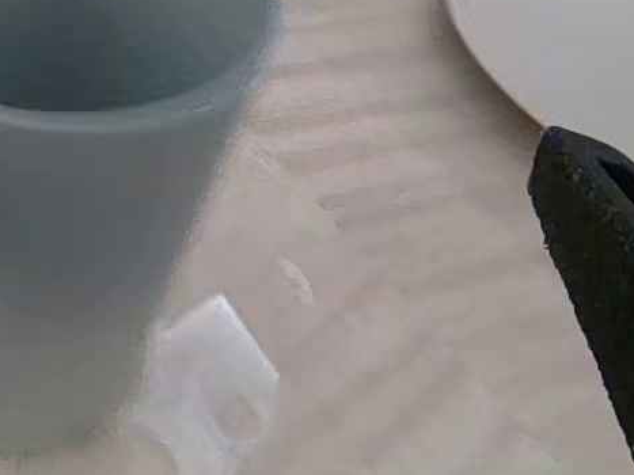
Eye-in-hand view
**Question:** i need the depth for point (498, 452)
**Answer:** 25.3 centimetres

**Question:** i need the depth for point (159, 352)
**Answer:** 24.1 centimetres

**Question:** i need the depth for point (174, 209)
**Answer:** 15.5 centimetres

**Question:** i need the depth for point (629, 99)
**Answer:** 30.6 centimetres

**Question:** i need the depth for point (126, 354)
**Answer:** 19.5 centimetres

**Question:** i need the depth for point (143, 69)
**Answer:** 18.7 centimetres

